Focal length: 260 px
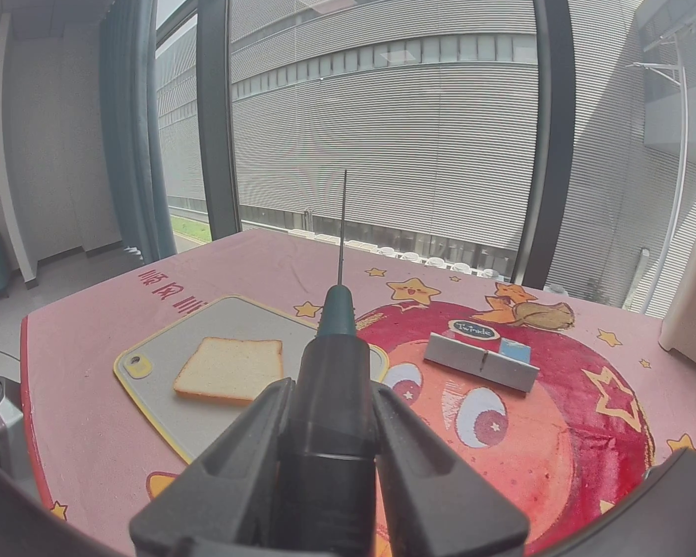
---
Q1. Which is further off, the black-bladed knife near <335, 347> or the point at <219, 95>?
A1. point at <219, 95>

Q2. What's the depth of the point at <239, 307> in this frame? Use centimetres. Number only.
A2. 33.6

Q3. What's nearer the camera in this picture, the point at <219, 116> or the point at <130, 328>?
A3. point at <130, 328>

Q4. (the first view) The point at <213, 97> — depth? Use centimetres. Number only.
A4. 96.3

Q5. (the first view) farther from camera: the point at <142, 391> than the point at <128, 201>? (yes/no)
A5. no

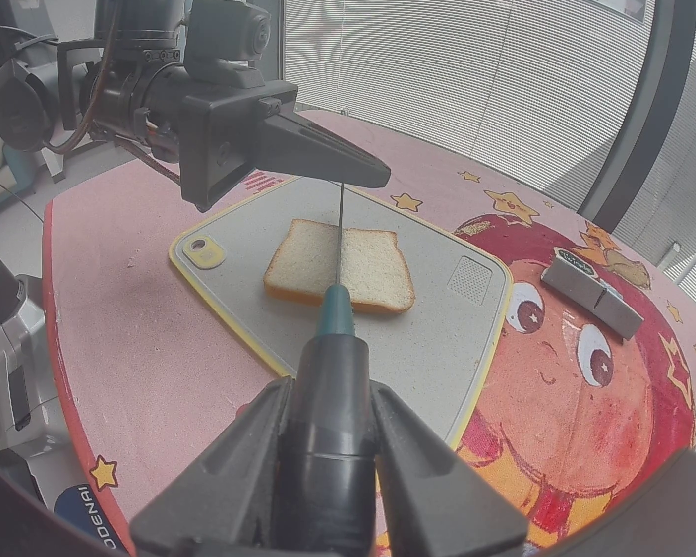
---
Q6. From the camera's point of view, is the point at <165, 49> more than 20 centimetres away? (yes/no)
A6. no

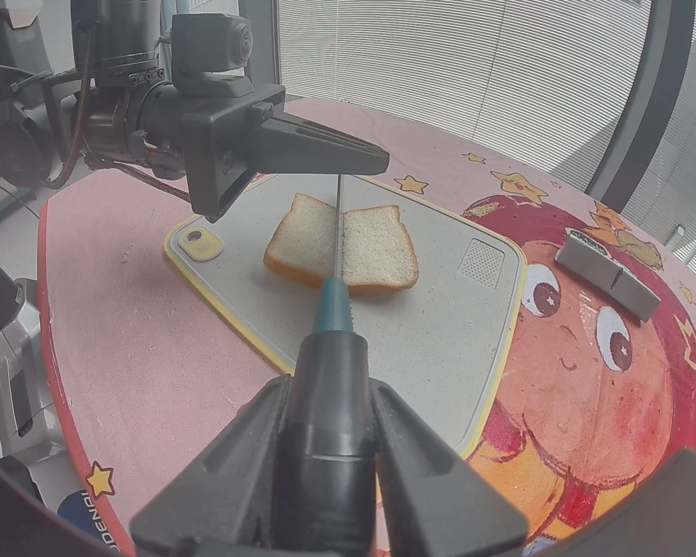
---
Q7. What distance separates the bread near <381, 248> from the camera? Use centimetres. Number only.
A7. 17.0

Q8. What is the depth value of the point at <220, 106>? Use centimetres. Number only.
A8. 8.9

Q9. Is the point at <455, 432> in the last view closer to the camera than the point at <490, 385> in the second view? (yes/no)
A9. yes

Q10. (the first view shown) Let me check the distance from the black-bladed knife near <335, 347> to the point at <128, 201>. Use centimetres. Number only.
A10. 219.9

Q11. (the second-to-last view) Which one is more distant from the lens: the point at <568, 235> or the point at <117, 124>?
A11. point at <568, 235>

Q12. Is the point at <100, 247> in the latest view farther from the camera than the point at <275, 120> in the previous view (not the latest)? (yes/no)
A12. yes

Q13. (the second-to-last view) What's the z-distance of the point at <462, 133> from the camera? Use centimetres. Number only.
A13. 69.6

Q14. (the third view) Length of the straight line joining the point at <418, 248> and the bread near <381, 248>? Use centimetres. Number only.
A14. 4.2

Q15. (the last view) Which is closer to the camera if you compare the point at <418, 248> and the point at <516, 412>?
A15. point at <516, 412>

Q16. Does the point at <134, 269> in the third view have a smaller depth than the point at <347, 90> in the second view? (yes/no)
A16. yes

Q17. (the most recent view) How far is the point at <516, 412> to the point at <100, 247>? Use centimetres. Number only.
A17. 33.5

